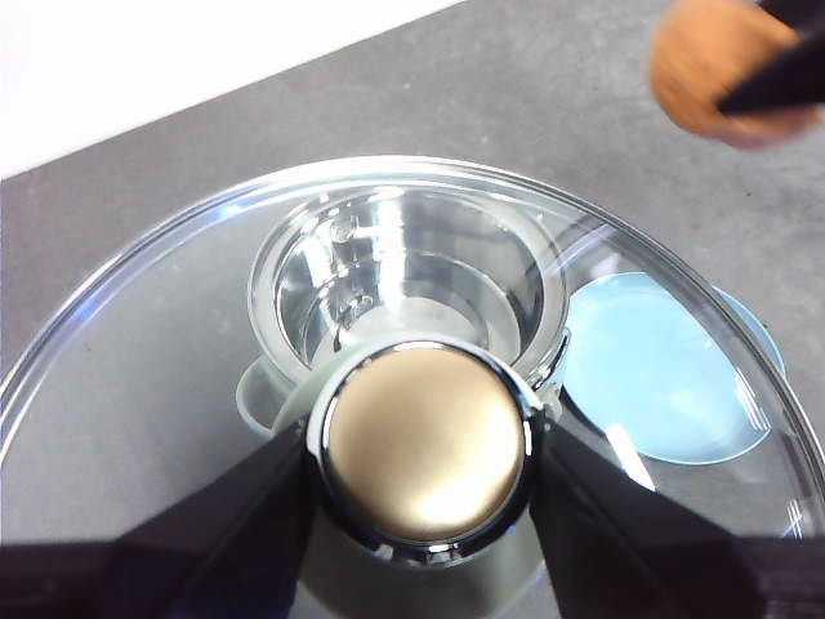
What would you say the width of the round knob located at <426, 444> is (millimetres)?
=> 36 mm
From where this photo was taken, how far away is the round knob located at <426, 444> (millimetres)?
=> 105 mm
